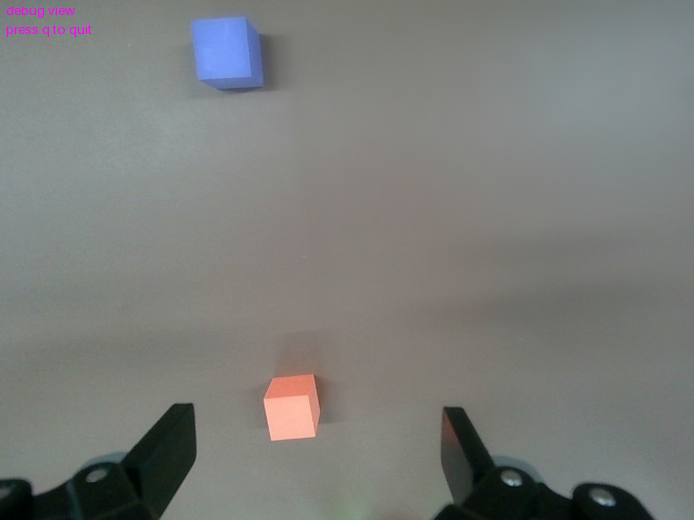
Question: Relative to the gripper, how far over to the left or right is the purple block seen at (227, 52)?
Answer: 11.9 centimetres left.

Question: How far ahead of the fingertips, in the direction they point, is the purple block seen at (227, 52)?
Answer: 32.0 centimetres.

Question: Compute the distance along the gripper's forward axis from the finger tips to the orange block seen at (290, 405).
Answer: 37.2 centimetres.

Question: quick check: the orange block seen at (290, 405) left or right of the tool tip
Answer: Left.

